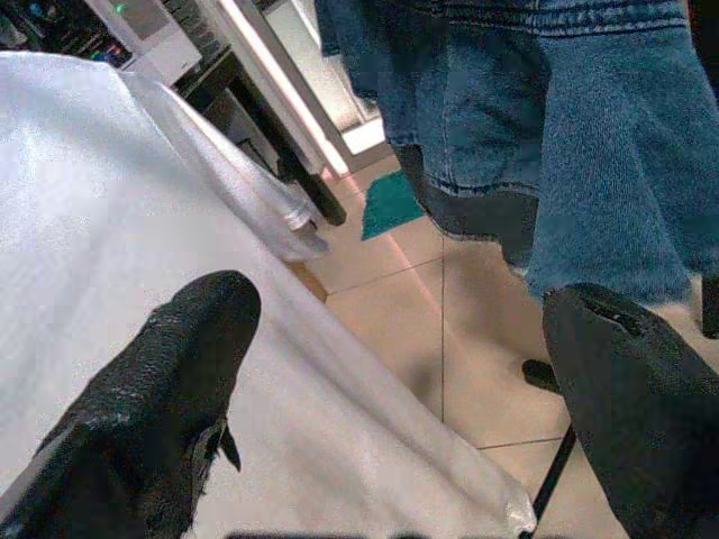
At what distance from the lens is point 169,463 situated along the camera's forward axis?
0.065 m

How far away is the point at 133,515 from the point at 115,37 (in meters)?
1.254

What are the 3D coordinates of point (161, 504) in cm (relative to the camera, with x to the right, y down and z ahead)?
(-2.9, 3.3, 6.5)

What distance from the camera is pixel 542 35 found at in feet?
0.769

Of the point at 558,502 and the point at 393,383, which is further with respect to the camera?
the point at 558,502

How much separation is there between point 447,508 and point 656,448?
397 mm

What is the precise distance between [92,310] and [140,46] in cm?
107.6

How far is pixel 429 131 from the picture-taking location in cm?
35.4

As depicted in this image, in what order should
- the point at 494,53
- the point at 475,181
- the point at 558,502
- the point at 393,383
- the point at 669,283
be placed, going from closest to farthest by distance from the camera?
the point at 669,283
the point at 494,53
the point at 475,181
the point at 393,383
the point at 558,502

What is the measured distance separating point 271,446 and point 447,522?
0.217 m

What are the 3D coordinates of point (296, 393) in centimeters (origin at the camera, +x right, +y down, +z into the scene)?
(-4.6, 8.6, 31.7)

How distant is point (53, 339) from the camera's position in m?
0.191

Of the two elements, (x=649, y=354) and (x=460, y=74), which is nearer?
(x=649, y=354)

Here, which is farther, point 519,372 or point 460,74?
point 519,372

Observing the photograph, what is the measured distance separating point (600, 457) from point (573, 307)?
2.7 centimetres

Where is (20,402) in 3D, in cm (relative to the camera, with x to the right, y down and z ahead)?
(-12.7, 4.9, 17.0)

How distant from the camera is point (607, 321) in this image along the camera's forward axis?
0.256 feet

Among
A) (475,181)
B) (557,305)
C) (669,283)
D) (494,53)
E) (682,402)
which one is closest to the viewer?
(682,402)

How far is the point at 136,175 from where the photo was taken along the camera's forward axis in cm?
27.8

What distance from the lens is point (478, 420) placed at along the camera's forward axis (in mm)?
890

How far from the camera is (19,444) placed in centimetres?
16.5

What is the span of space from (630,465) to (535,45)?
9.31 inches

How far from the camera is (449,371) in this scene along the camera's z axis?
1003 mm
